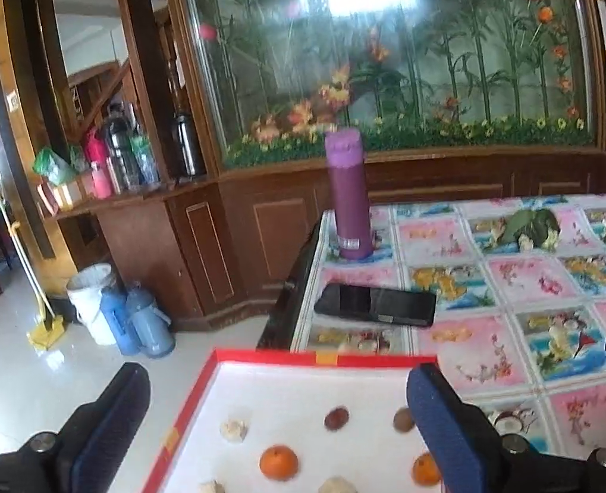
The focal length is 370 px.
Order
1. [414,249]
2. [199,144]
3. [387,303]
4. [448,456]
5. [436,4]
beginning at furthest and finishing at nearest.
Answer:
1. [199,144]
2. [436,4]
3. [414,249]
4. [387,303]
5. [448,456]

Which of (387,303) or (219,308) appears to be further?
(219,308)

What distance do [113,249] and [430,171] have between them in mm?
1506

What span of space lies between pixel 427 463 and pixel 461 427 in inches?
9.42

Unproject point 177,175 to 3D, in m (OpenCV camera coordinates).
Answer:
(-0.587, -0.338, 1.633)

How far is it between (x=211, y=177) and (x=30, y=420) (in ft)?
4.93

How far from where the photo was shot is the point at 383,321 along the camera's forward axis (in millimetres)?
481

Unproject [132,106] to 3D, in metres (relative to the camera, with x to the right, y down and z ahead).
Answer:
(-0.844, -0.721, 1.609)

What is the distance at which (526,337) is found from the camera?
40.4 centimetres

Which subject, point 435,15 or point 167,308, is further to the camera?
point 167,308

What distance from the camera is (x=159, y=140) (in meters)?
1.52

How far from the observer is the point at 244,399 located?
14.87 inches

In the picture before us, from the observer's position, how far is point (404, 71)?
1331mm

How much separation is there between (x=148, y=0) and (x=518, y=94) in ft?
5.74

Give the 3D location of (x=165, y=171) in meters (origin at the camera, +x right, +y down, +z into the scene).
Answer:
(-0.631, -0.351, 1.581)

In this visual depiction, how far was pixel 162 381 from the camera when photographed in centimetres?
147.8

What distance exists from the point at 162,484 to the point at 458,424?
31.6 centimetres

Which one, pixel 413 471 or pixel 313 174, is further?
pixel 313 174

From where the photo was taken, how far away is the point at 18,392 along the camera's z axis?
1447 millimetres

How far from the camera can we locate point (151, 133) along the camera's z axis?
150.3 cm

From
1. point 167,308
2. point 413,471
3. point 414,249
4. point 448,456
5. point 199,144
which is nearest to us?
point 448,456

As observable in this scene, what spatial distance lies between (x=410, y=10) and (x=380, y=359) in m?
1.38

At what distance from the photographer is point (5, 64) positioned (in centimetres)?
132.1
